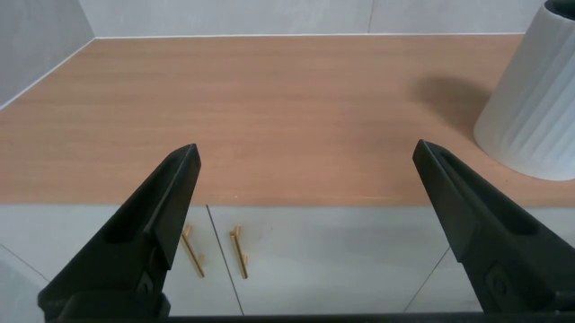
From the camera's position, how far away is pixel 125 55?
2.434 ft

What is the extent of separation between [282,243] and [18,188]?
40.8 centimetres

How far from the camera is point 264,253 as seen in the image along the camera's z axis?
527 mm

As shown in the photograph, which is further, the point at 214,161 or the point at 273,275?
the point at 273,275

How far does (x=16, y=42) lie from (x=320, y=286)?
85.2 centimetres

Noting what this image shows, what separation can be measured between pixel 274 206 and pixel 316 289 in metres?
0.367

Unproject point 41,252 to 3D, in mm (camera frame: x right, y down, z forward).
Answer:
(-456, 162, 524)

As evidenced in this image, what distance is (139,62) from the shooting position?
711mm

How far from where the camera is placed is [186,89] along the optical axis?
0.613 m

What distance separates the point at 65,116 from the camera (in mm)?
546

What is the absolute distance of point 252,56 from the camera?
0.732 meters

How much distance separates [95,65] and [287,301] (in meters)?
0.761

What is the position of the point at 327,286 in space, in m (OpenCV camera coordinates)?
(0.089, 0.279, 0.662)

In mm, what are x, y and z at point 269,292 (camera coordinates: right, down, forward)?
(-44, 302, 686)

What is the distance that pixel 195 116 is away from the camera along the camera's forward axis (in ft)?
1.769

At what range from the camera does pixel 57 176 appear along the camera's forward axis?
433mm

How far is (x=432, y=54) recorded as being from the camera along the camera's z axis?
0.747m

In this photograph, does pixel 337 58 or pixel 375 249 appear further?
pixel 337 58

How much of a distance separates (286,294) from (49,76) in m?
0.762

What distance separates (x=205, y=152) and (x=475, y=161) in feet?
1.399

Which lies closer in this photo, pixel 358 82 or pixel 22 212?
pixel 22 212

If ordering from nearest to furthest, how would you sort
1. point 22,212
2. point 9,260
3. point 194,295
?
point 22,212 < point 9,260 < point 194,295

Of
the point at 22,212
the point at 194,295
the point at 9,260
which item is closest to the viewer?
the point at 22,212
